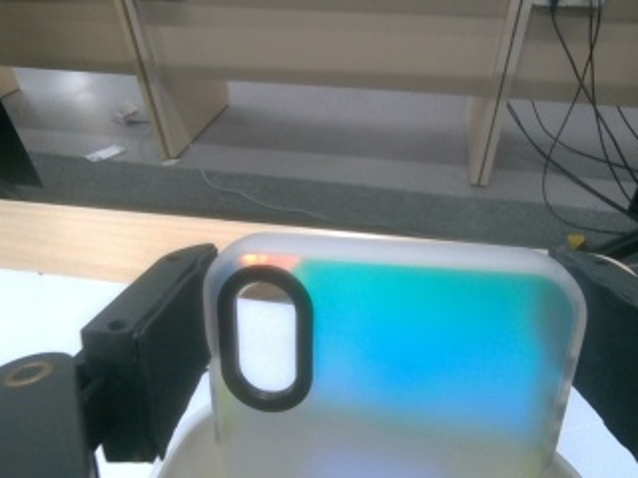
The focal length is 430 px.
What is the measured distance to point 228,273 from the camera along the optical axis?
0.070 metres

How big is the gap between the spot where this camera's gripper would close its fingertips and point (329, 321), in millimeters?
42

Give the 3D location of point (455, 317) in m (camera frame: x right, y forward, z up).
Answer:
(0.022, 0.070, -0.013)

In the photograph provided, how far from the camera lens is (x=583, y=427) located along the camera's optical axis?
198 mm

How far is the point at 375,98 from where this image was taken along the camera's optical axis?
7.188 ft

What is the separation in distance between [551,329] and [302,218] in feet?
4.437

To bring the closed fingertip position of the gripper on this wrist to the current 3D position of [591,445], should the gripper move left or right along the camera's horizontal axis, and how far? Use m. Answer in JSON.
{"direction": "right", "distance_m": 0.111}

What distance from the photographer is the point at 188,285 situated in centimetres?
8.1

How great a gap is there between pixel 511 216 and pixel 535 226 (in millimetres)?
80

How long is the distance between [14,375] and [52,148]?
210.6 centimetres

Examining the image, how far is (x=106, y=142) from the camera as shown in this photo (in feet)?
6.112

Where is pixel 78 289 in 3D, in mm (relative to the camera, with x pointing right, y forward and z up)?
(-152, 279, -32)

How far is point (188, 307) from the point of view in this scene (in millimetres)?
81

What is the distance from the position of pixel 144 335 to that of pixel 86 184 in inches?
69.69

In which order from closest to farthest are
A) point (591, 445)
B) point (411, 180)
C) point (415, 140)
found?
point (591, 445), point (411, 180), point (415, 140)

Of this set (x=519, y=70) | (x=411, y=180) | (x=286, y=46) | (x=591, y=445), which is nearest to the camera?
(x=591, y=445)

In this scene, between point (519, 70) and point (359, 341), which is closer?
point (359, 341)

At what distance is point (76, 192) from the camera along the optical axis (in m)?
1.576

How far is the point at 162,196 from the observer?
1534 mm

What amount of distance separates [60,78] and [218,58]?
153.6cm

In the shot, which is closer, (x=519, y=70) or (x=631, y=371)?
(x=631, y=371)

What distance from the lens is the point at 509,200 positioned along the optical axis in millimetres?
1463

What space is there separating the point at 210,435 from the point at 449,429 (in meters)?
0.045

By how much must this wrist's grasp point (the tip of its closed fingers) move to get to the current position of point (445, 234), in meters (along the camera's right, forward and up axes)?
(0.383, 1.227, 0.024)

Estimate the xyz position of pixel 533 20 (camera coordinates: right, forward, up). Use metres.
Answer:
(0.597, 1.175, 0.609)

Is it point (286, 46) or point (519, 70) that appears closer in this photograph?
point (519, 70)

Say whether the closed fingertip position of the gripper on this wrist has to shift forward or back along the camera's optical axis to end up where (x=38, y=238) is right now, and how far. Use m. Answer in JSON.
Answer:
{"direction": "forward", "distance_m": 0.238}
